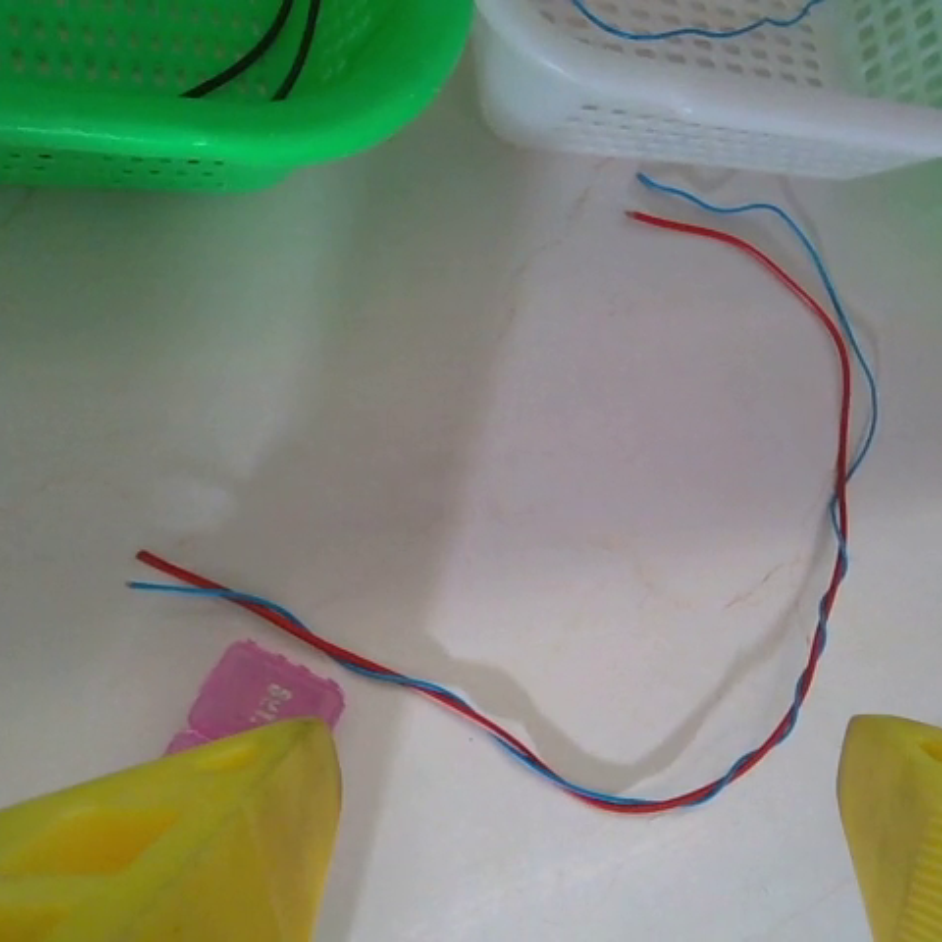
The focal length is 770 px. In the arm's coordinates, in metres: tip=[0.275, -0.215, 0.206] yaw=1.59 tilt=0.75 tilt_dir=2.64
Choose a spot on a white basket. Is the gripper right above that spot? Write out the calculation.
White basket: pixel (791, 122)
Spot straight below the gripper: (358, 667)
Gap right in the picture ≈ 0.108 m
Gap up in the picture ≈ 0.165 m
Picture right, in the arm's axes = (cos(yaw), sin(yaw)) = (cos(1.59), sin(1.59)) = (-0.019, 1.000)
Picture up, in the arm's axes = (-sin(yaw), cos(yaw)) = (-1.000, -0.019)
Move = gap right * picture right + gap up * picture up = 0.108 * (-0.019, 1.000) + 0.165 * (-1.000, -0.019) = (-0.167, 0.105) m
Target = tip + move = (0.275, -0.215) + (-0.167, 0.105) = (0.108, -0.110) m
Length of the move = sqrt((-0.167)^2 + 0.105^2) = 0.197 m
Lined up (within 0.02 m)? 0.197 >= 0.02, so no
